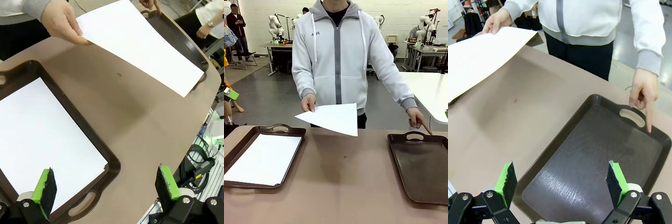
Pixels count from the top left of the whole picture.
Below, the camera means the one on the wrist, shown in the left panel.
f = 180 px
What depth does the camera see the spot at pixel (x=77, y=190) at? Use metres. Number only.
0.419
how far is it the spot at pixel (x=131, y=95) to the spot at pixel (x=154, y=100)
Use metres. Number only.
0.096
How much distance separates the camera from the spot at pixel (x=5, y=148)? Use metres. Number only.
0.384
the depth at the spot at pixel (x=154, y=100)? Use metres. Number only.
0.632
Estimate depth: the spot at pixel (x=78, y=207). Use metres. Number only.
0.404
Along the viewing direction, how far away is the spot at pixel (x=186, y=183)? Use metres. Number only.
0.720
